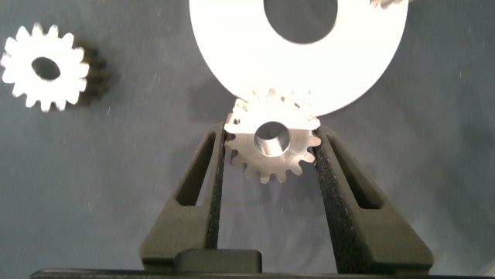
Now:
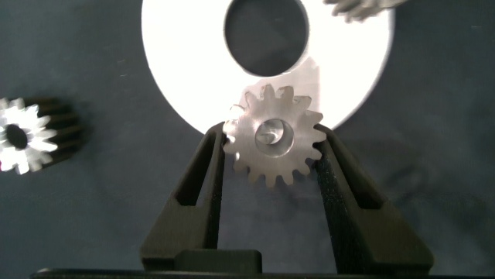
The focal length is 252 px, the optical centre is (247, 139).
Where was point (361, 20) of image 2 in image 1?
[384, 6]
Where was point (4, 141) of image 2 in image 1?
[31, 72]
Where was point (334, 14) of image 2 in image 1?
out of view
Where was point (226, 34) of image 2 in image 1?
[265, 1]
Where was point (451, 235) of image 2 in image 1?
[434, 211]
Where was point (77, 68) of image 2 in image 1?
[113, 12]
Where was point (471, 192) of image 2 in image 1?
[454, 173]
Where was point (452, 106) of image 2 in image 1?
[447, 95]
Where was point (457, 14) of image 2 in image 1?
[458, 15]
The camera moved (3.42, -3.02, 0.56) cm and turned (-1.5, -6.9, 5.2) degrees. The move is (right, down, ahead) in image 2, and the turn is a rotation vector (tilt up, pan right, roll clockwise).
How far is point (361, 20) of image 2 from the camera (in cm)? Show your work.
In image 1: (384, 6)
Lens distortion: small
Corrected for the turn = (384, 6) rotated by (1.5, 6.9, -5.2) degrees = (414, -28)
Disparity in x = 414 - 361 = 53 px
Pixels from centre = 414 - 247 = 167 px
Depth = (focal length * move right - pixels from centre * move ahead) / disparity = (252 * 3.42 - 167 * 0.56) / 53 = (861.84 - 93.52) / 53 = 768.32 / 53 = 14.5 cm
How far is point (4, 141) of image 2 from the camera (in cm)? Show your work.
In image 1: (31, 72)
Lens distortion: small
Corrected for the turn = (31, 72) rotated by (1.5, 6.9, -5.2) degrees = (73, 88)
Disparity in x = 73 - 4 = 69 px
Pixels from centre = 73 - 247 = -174 px
Depth = (focal length * move right - pixels from centre * move ahead) / disparity = (252 * 3.42 - (-174) * 0.56) / 69 = (861.84 - (-97.44)) / 69 = 959.28 / 69 = 13.9 cm
